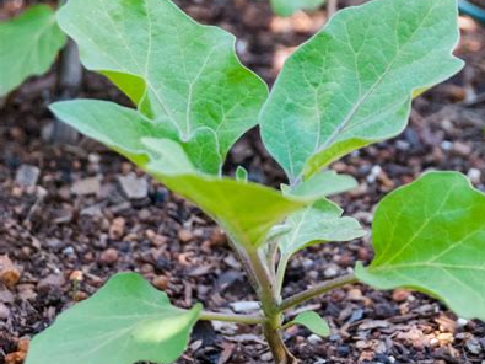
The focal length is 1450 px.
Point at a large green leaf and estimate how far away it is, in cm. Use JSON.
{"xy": [181, 170], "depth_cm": 61.0}
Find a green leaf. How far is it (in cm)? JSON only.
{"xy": [459, 250], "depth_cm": 67.9}
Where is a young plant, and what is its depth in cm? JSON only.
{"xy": [303, 144], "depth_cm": 71.6}
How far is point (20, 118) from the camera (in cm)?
104.1
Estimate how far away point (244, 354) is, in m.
0.827
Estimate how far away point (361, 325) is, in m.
0.858
